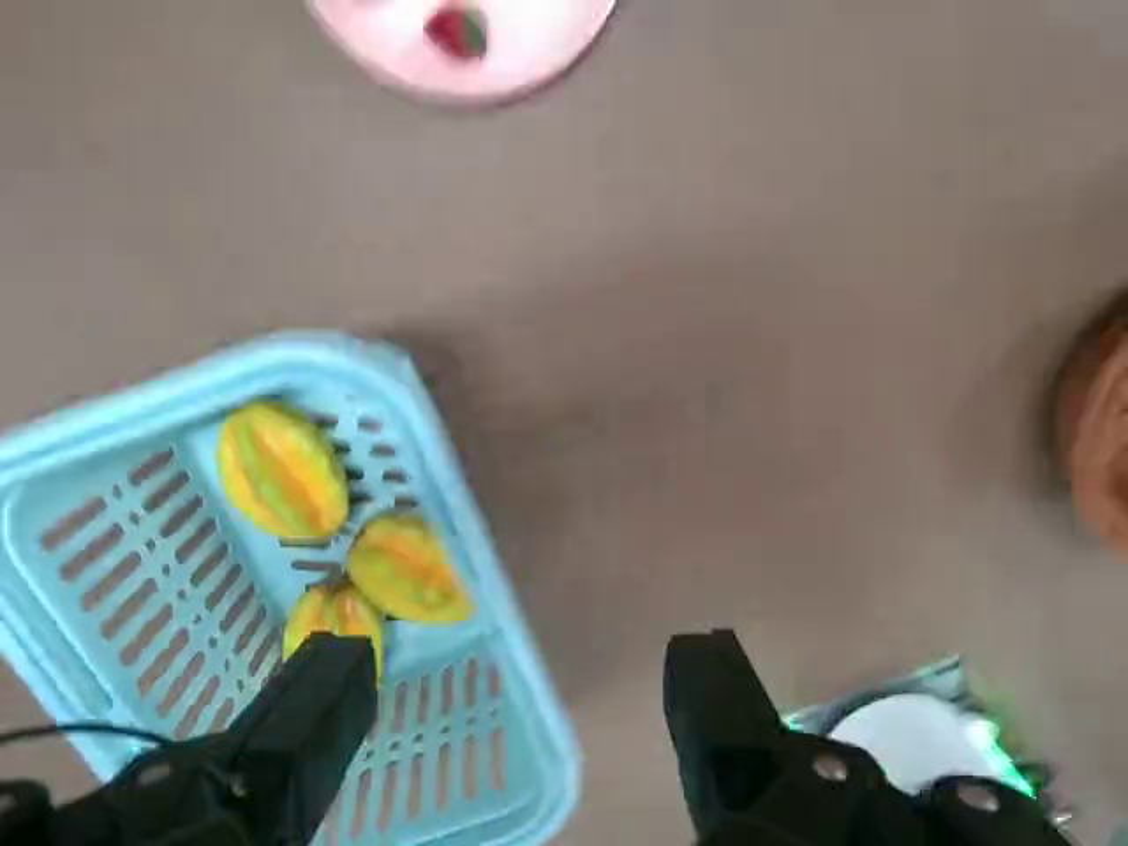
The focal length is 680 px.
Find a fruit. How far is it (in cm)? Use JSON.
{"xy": [279, 467], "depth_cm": 42.5}
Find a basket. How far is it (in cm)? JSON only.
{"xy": [147, 600], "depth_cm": 39.2}
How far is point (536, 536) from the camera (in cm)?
52.8
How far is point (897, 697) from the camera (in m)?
0.596
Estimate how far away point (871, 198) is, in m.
0.465
